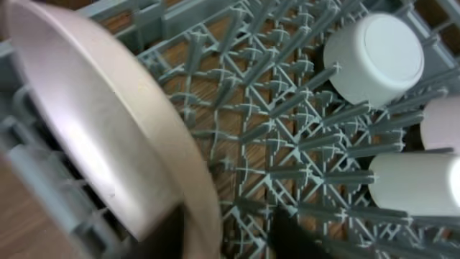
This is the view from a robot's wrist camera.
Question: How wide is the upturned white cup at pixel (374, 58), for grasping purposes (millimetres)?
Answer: 113 millimetres

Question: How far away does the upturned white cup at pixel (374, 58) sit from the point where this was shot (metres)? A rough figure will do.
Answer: 0.25 metres

